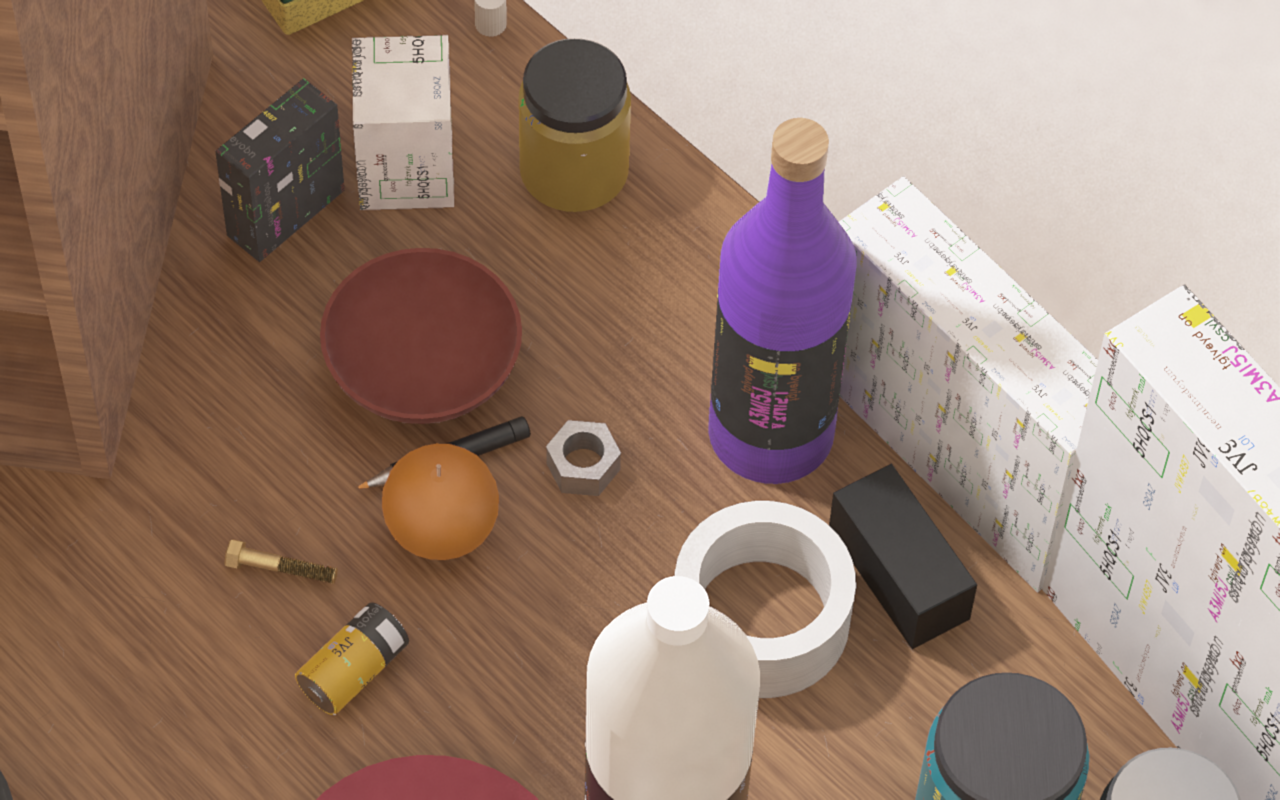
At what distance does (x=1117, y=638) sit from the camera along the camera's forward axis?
208.9cm

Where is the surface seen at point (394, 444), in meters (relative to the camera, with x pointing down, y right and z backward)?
(0.027, -0.147, -2.189)

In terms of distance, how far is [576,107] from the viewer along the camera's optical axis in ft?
7.209

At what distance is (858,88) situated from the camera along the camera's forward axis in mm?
3140

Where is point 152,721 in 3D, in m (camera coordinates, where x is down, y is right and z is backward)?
(0.184, -0.279, -2.091)

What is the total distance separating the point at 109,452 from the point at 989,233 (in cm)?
110.4

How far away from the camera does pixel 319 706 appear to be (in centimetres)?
209.4

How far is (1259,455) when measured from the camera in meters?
1.867

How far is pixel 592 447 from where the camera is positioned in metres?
2.186

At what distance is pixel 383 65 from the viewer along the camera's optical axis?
2.218m

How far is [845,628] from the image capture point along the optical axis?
2.095 m

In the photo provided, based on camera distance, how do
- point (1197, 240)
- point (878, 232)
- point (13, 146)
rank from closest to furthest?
point (13, 146) < point (878, 232) < point (1197, 240)

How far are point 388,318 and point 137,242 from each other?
164 millimetres

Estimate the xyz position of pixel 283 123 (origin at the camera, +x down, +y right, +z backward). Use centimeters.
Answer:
(-16.6, -21.4, -219.5)

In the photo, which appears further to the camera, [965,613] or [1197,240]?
[1197,240]

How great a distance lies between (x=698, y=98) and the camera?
313.1 centimetres

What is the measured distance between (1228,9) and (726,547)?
1239 mm

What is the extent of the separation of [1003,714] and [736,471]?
0.280 m

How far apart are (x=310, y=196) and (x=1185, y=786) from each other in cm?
66.3

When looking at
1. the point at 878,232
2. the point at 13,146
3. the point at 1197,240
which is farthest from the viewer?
the point at 1197,240

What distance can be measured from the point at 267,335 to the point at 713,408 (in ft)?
0.926

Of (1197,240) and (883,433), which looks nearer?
(883,433)

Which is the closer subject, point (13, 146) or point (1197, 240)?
point (13, 146)
